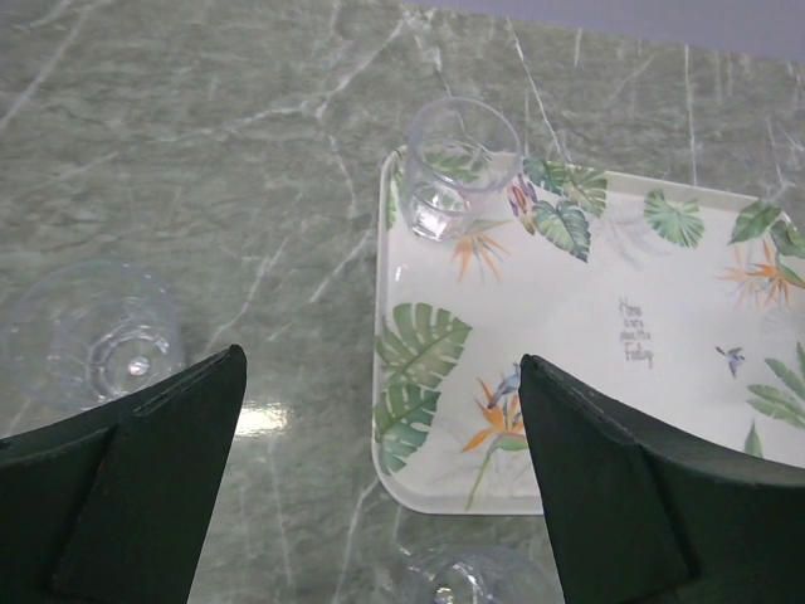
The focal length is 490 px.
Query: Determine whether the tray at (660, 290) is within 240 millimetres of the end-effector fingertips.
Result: Nope.
